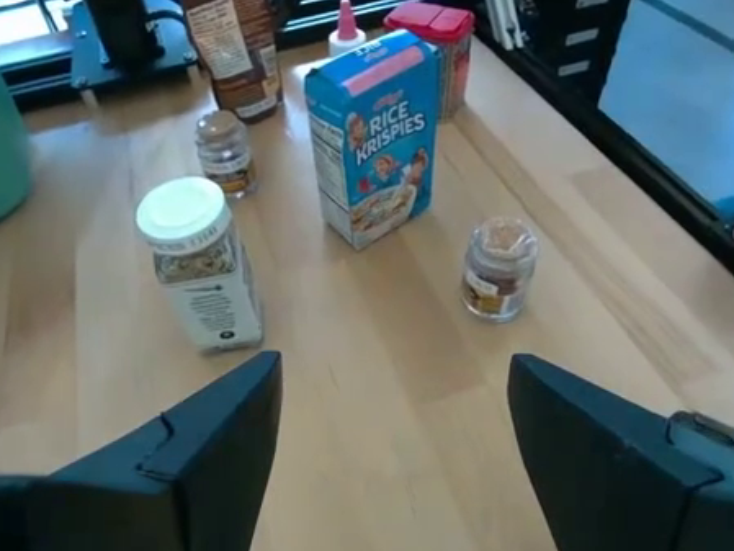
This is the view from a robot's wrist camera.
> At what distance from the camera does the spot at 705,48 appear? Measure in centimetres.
roughly 207.9 cm
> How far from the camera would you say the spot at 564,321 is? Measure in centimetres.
roughly 33.7 cm
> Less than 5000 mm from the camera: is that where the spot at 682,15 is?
yes
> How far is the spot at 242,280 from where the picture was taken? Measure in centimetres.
roughly 28.8 cm
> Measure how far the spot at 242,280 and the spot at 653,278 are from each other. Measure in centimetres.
roughly 26.7 cm
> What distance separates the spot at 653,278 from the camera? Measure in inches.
roughly 14.0 in
